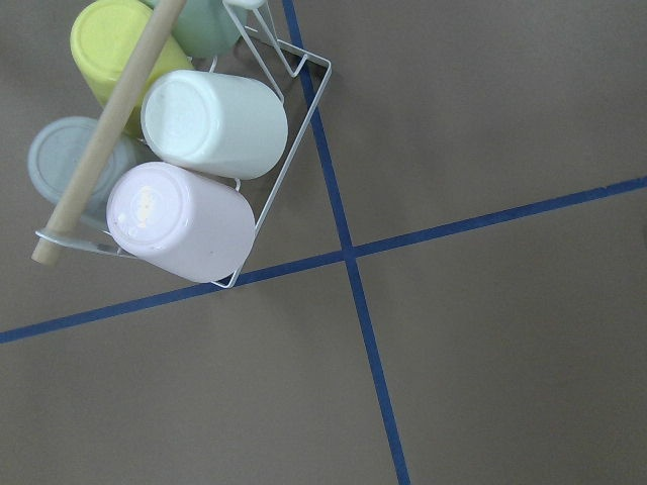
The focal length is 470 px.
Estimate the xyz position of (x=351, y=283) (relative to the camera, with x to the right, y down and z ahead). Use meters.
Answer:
(0.024, 0.034, 0.418)

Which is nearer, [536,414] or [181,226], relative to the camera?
[181,226]

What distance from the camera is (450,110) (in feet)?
1.399

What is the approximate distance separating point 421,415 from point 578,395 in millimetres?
135

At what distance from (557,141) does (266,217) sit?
0.269m

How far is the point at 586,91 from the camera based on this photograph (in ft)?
1.383

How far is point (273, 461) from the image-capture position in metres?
0.407

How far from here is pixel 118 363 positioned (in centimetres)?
42.2

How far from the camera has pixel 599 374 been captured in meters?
0.400

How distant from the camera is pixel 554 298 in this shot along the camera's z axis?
40.7cm

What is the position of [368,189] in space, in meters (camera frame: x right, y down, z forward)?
(0.040, -0.050, 0.424)

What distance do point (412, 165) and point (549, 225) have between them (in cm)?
13.1

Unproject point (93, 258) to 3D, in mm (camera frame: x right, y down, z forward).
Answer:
(-212, 12, 432)

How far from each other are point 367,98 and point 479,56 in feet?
0.359

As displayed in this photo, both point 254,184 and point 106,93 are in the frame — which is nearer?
point 106,93

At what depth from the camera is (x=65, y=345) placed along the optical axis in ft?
1.397

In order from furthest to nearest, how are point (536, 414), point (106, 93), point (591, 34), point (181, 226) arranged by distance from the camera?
point (591, 34)
point (536, 414)
point (106, 93)
point (181, 226)

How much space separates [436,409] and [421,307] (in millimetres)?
88

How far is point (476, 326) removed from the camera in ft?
1.341

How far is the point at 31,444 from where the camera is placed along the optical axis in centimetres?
42.0

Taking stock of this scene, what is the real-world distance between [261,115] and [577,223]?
11.44 inches

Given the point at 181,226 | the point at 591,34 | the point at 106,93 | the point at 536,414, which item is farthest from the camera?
the point at 591,34

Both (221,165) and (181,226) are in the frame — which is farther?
(221,165)
